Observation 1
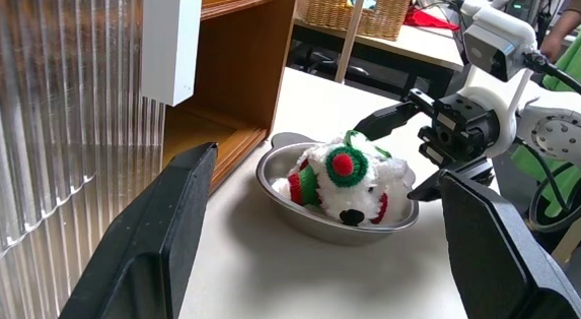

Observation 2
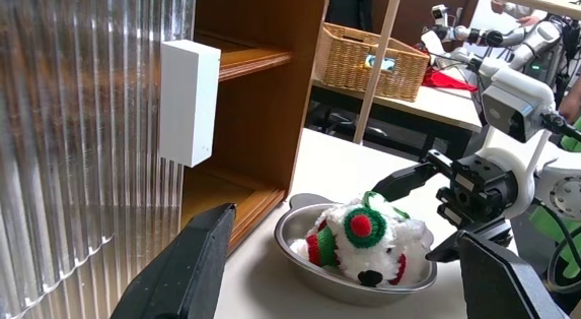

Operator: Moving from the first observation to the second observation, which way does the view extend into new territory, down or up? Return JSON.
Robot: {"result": "up"}
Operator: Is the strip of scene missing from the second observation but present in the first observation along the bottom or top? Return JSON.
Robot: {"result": "bottom"}
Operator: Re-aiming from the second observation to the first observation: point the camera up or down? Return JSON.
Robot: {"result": "down"}
